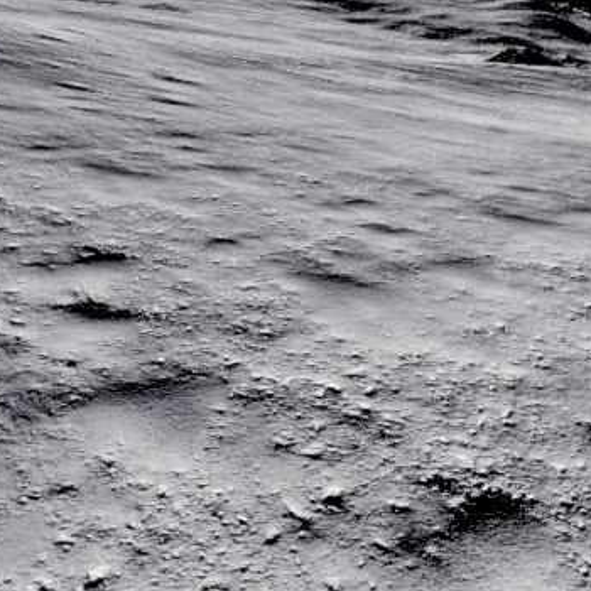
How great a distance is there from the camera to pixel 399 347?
4547 mm

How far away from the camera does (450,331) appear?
490 centimetres

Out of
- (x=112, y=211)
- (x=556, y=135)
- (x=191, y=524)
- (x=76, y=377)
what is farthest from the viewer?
(x=556, y=135)

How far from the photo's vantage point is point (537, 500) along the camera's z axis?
121 inches

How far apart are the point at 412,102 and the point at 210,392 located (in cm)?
1811

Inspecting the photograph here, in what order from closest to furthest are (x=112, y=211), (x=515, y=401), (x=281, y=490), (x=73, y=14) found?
(x=281, y=490) → (x=515, y=401) → (x=112, y=211) → (x=73, y=14)

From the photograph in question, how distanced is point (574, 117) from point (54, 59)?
59.8 feet

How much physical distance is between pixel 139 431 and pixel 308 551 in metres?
1.31

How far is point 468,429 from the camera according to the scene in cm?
361

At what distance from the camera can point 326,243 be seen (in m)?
6.52

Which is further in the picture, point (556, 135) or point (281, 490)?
point (556, 135)

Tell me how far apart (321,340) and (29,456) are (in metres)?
2.41

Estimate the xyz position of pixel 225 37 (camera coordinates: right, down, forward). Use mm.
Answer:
(-7107, -24759, 58622)

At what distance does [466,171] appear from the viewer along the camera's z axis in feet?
35.8

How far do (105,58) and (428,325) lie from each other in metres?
15.6

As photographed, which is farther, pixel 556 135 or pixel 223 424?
pixel 556 135

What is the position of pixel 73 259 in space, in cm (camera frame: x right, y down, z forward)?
(-214, -32, 525)

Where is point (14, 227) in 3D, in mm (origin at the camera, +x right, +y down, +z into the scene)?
(-2935, -674, 5721)

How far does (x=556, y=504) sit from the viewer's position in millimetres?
3069

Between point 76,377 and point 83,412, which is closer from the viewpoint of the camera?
point 83,412

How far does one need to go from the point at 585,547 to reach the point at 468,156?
10623 mm

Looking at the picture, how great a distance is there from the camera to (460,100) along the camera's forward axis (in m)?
22.0

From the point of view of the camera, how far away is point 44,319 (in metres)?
4.22
